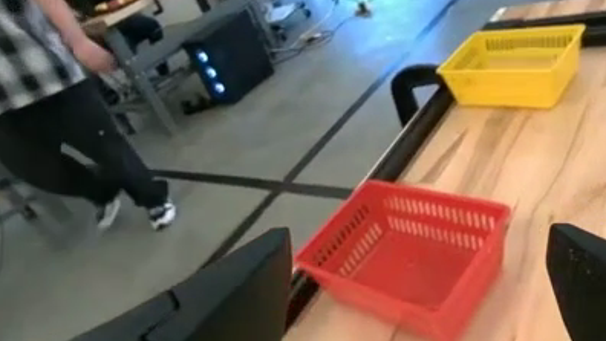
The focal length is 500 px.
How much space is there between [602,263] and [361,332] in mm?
349

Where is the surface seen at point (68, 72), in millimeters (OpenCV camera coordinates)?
(-828, -351, 1888)

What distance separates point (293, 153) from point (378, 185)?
2.066 meters

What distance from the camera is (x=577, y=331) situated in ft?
0.286

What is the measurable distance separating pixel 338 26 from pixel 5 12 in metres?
2.606

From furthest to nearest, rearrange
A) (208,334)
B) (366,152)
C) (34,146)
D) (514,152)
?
(366,152)
(34,146)
(514,152)
(208,334)

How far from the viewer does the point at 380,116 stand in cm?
246.3

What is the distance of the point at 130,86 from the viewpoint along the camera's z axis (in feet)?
11.985

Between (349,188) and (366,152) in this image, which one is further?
(366,152)

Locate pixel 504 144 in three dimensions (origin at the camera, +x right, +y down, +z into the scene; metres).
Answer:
(0.224, -0.029, 0.528)

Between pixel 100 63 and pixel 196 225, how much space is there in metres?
0.821

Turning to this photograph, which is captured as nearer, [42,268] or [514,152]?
[514,152]

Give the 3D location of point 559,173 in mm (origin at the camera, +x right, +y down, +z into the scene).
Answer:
(249, 3, 452)

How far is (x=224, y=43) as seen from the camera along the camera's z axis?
3.385 m

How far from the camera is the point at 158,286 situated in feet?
6.772

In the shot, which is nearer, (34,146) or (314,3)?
(34,146)

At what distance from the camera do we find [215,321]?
71mm

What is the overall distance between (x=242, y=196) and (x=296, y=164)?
29.2 centimetres

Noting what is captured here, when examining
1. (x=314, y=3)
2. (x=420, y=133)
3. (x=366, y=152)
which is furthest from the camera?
(x=314, y=3)

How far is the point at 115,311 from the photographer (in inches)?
80.72

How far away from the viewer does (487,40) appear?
2.152 feet

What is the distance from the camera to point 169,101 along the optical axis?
3.781 meters

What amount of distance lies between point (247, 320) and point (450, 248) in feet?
1.251
